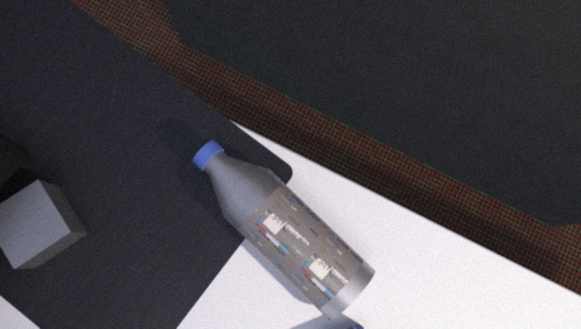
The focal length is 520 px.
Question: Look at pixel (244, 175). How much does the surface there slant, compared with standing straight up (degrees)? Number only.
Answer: 57

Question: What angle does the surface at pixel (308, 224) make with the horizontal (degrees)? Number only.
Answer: 33

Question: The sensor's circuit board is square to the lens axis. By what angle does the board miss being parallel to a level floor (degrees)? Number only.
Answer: 10

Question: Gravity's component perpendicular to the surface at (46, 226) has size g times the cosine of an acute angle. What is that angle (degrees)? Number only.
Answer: 0

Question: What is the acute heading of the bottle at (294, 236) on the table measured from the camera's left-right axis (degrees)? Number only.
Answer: 44

